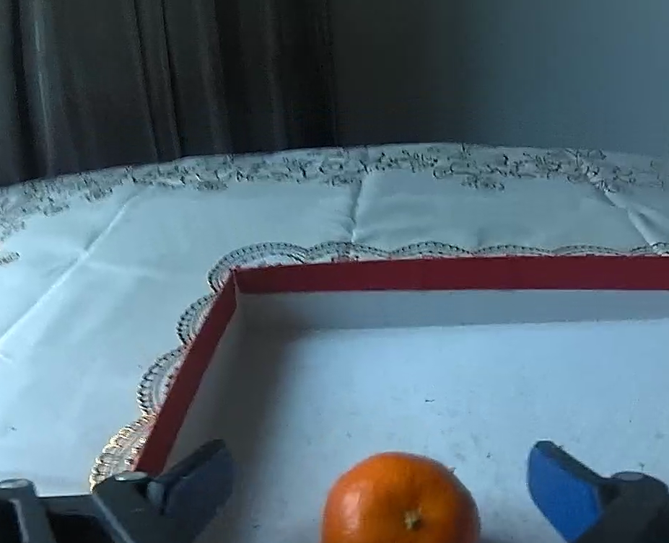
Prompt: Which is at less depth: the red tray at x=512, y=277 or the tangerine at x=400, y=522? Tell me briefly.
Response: Pretty sure it's the tangerine.

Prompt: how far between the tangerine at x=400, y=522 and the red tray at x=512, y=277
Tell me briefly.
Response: Roughly 15.0 centimetres.

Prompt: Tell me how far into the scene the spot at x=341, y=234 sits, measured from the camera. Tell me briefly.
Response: The camera is 35.7 centimetres from the spot at x=341, y=234.

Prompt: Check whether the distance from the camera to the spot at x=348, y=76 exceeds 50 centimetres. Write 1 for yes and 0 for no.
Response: 1

